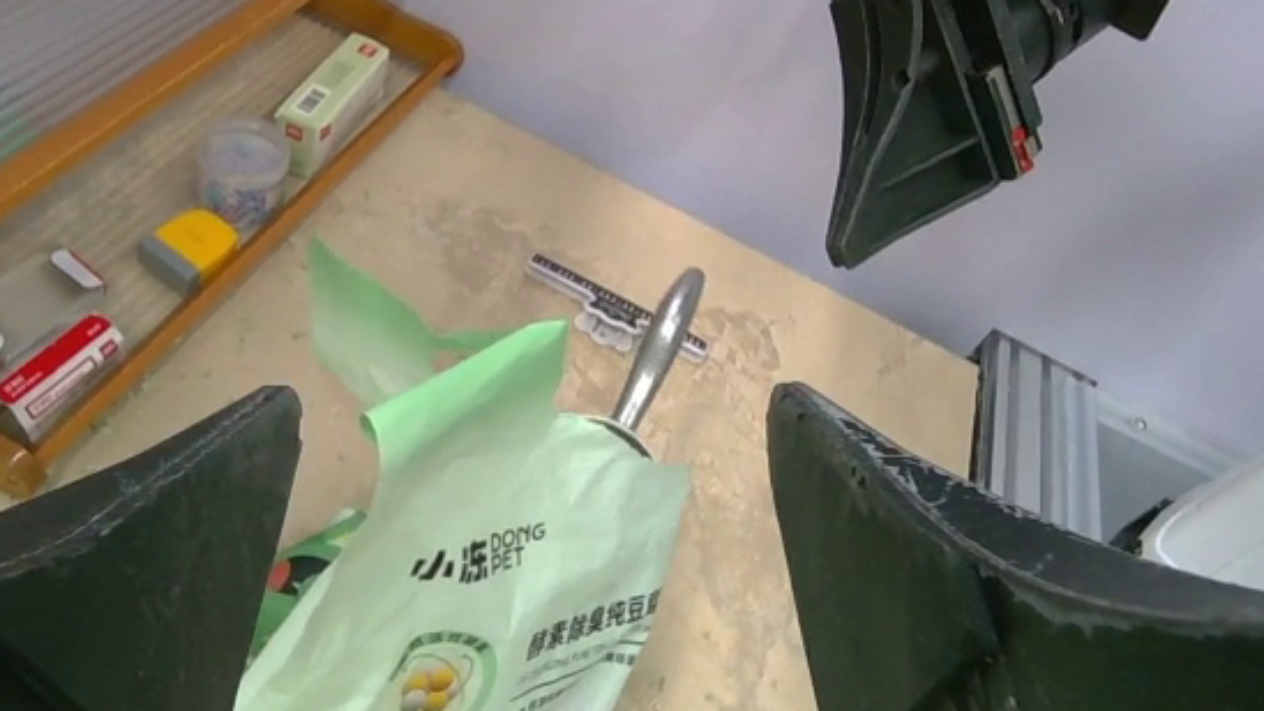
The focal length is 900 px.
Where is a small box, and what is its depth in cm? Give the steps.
Pixel: (317, 118)
Edge pixels: (308, 79), (356, 126)
Size in pixels = sqrt((356 - 308)^2 + (126 - 79)^2) = 67 px
Physical size: about 5.0 cm
Distance = focal length * physical size / size in pixels = 900 * 5.0 / 67 = 67.2 cm
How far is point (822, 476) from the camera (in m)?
0.12
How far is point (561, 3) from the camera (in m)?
0.74
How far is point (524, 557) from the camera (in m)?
0.32
